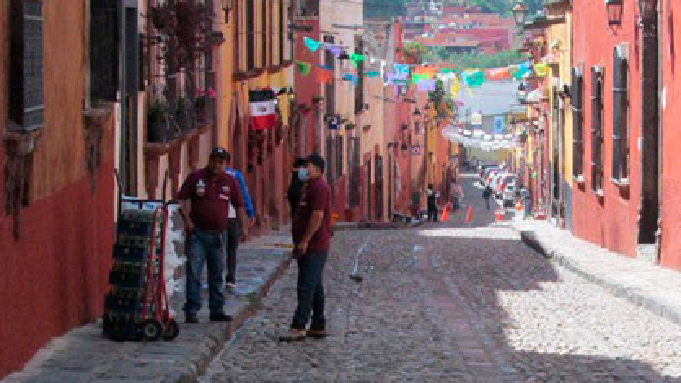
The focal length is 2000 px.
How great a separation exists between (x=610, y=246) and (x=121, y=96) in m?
14.3

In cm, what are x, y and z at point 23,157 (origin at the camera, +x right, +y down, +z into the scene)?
(-200, -21, 1278)

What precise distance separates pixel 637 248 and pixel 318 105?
24.4 m

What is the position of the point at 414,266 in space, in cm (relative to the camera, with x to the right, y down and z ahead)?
(100, 101, 2687)

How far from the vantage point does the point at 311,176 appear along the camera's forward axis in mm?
16102

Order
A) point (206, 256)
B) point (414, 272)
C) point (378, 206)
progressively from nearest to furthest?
point (206, 256)
point (414, 272)
point (378, 206)

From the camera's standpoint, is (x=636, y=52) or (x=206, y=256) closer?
(x=206, y=256)

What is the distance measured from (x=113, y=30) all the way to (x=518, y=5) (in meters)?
43.8

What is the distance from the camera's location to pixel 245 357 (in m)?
15.2

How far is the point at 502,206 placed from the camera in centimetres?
7744

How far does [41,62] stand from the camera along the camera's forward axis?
1351cm

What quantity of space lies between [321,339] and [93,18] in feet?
10.5

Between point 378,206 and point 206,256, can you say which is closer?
point 206,256

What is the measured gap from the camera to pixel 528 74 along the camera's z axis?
175 ft

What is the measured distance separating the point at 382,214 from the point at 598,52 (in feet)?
126

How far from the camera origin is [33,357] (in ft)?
43.6

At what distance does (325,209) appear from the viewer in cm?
1604

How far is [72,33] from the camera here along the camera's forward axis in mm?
15398

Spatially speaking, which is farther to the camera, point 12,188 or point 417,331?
point 417,331

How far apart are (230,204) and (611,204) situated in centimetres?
1350

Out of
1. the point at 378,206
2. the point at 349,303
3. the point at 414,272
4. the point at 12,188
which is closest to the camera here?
the point at 12,188

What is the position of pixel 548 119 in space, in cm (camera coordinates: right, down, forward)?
(501, -173, 4812)

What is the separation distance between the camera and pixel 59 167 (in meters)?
14.5
